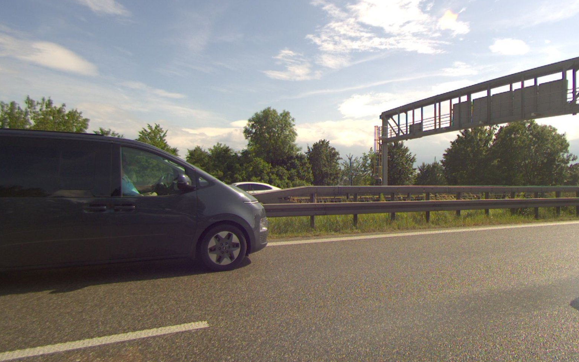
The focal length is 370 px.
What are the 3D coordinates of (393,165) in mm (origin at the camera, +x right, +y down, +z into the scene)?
(13989, -1976, 49075)

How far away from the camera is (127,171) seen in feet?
17.2

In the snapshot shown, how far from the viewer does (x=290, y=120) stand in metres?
38.3

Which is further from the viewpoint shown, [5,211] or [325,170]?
[325,170]

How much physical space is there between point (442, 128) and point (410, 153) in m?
23.9

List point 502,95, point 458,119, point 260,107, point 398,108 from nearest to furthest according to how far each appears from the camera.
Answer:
1. point 502,95
2. point 458,119
3. point 398,108
4. point 260,107

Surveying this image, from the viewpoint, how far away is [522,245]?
751 centimetres

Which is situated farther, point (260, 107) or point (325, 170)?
point (325, 170)

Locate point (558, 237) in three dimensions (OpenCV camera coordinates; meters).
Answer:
(6.34, 1.29, 8.37)

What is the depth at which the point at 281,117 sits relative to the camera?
37.5 m

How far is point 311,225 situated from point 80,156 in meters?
5.62

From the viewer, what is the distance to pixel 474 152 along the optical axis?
46049mm

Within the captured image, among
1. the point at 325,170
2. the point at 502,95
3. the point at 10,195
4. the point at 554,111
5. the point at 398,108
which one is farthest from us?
the point at 325,170

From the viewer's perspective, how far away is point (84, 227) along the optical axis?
16.6ft

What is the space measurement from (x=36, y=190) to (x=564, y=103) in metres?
24.4

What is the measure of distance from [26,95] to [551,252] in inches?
1383

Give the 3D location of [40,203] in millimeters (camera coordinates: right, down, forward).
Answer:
(-3085, 271, 4875)

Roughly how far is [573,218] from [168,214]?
43.6 feet

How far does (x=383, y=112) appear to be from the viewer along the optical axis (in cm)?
3593

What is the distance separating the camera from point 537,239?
8152 mm

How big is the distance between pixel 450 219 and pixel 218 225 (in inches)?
319

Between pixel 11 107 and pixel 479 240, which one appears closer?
pixel 479 240

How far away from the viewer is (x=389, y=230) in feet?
31.4
